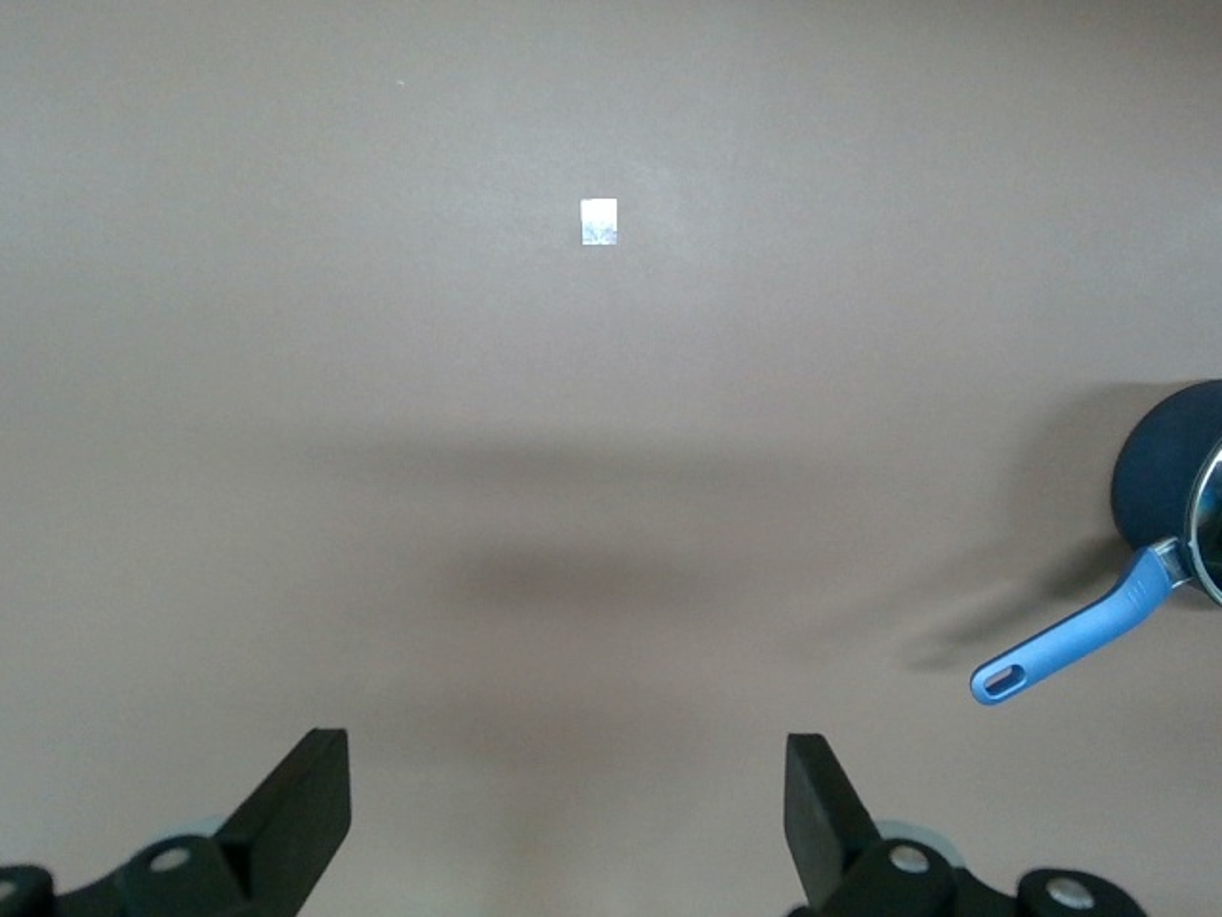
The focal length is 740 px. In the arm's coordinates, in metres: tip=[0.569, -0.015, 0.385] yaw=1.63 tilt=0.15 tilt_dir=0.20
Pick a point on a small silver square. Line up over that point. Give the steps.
Small silver square: pixel (600, 224)
Spot straight below the gripper: (590, 427)
Gap right in the image ≈ 0.011 m
Gap up in the image ≈ 0.142 m
Image right, in the arm's axes = (cos(yaw), sin(yaw)) = (cos(1.63), sin(1.63)) = (-0.059, 0.998)
Image up, in the arm's axes = (-sin(yaw), cos(yaw)) = (-0.998, -0.059)
Move = gap right * image right + gap up * image up = 0.011 * (-0.059, 0.998) + 0.142 * (-0.998, -0.059) = (-0.142, 0.003) m
Goal = tip + move = (0.569, -0.015) + (-0.142, 0.003) = (0.427, -0.012) m
Distance to move = sqrt((-0.142)^2 + 0.003^2) = 0.142 m
Lined up before the move (within 0.02 m)? 0.142 >= 0.02, so no
